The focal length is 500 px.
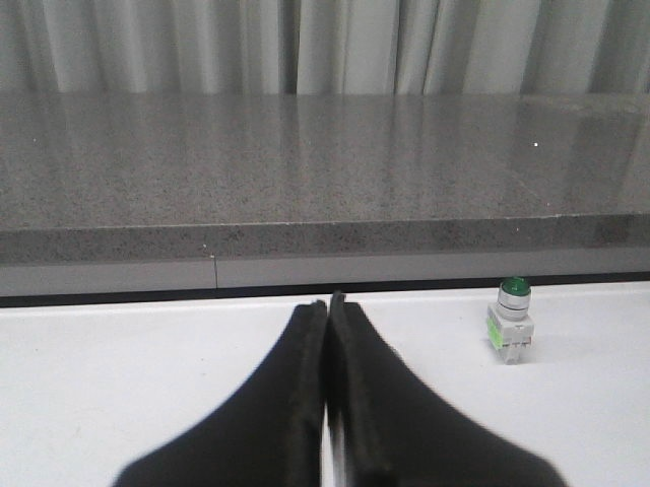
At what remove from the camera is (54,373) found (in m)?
0.460

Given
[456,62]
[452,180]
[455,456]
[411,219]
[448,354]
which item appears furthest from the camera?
[456,62]

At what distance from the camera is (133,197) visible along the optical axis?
1.901 ft

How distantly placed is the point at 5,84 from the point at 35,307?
706 mm

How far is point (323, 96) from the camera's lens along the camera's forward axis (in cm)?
104.2

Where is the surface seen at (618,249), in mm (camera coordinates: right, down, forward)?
(337, 32, 579)

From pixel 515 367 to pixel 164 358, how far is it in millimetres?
331

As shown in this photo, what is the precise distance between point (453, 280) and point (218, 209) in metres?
0.282

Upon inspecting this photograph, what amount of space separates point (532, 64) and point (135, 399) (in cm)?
106.5

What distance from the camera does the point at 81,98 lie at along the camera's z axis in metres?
1.009

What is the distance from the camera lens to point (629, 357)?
0.472m

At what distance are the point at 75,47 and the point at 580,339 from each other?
40.09 inches

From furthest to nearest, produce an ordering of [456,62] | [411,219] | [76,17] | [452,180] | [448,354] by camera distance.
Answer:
1. [456,62]
2. [76,17]
3. [452,180]
4. [411,219]
5. [448,354]

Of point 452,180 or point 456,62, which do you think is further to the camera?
point 456,62

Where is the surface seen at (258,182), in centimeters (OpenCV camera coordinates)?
(-8.4, -4.9, 62.3)

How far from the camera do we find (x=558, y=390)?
440 millimetres

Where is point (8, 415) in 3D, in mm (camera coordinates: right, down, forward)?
(-264, 162, 417)

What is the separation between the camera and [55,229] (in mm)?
507

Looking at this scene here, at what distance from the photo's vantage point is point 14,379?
452 mm

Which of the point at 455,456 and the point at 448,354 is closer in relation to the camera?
the point at 455,456

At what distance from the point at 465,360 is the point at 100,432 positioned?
0.325 meters

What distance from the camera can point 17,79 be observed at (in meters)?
1.042
